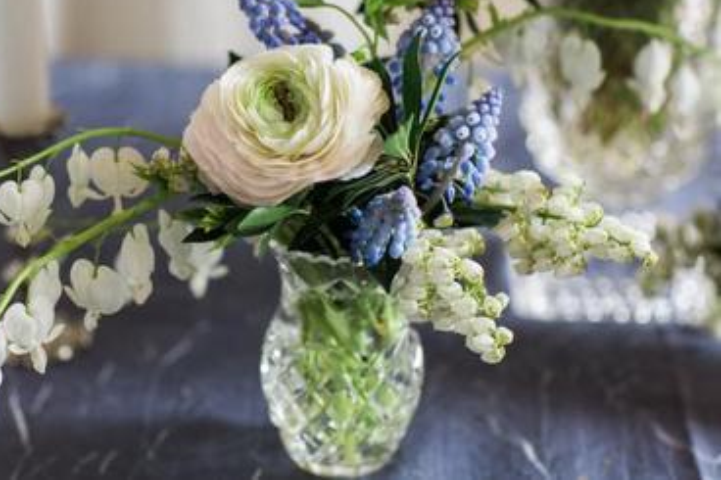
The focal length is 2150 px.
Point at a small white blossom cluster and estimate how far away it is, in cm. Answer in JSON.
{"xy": [44, 330], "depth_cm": 70.1}
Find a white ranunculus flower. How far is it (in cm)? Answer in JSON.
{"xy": [287, 124], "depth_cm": 67.9}
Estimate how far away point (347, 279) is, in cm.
74.3
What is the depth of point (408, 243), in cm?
69.1
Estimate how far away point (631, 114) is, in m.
0.90
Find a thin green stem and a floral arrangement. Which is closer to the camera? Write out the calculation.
Thin green stem: at (584, 20), depth: about 79.2 cm
Floral arrangement: at (275, 189), depth: about 67.7 cm
Compare the depths: 67.7 < 79.2
Closer to the camera: floral arrangement
